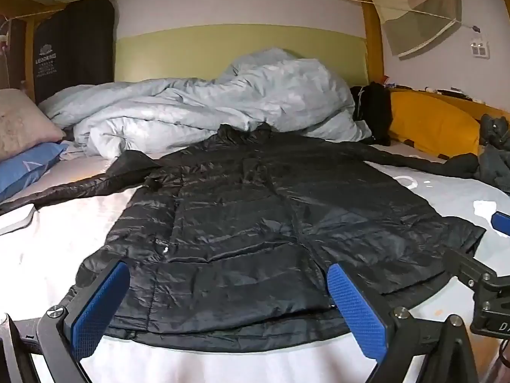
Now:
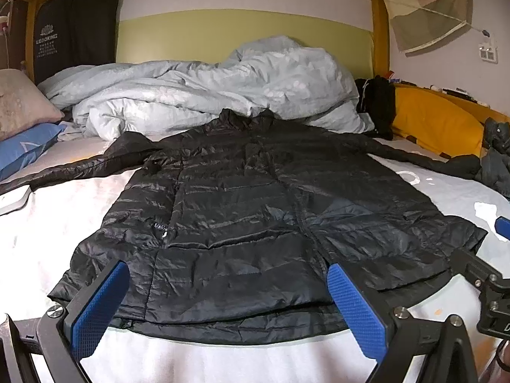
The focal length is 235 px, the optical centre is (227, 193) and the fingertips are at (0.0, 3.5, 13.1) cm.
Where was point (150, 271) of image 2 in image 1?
[152, 284]
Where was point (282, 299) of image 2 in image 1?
[277, 308]
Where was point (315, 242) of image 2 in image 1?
[311, 252]
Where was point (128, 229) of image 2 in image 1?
[130, 246]
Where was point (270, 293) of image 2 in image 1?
[266, 302]
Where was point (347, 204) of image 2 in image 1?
[342, 212]
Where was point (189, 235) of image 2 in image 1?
[189, 250]
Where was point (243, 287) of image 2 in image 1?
[240, 297]
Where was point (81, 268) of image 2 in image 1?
[86, 283]
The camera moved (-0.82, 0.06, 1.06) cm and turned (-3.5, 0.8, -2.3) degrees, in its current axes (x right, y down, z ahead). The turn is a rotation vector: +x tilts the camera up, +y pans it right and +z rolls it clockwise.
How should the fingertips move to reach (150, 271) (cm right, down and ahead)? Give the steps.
Match in image 1: (152, 284)
Lens distortion: too large to triangulate
Depth ≈ 22.1 cm
Right of the camera ≈ -7.9 cm
Down from the camera ≈ 7.9 cm
Offset = (right, down, depth) − fingertips = (-7.9, 7.9, 22.1) − (0.0, 3.5, 13.1) = (-7.9, 4.4, 9.0) cm
Between the fingers? no
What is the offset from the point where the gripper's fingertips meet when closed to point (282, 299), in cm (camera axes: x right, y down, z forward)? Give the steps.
Match in image 1: (277, 308)
Lens distortion: significant, but it mostly cancels in the depth
With the camera's turn undone = (277, 308) rotated by (3.5, -0.8, 2.3) degrees = (268, 292)
Shift in x = 268 − 282 = -14 px
Pixels from centre = 268 − 227 = 41 px
Depth = (focal length × move right − pixels from centre × move ahead) / shift = (235 × (-0.82) − 41 × 1.06) / (-14) = (-192.7 − 43.46) / (-14) = -236.16 / (-14) = 16.9 cm
Right of the camera ≈ 4.3 cm
Down from the camera ≈ 8.4 cm
Offset = (right, down, depth) − fingertips = (4.3, 8.4, 16.9) − (0.0, 3.5, 13.1) = (4.3, 4.9, 3.8) cm
Between the fingers? no
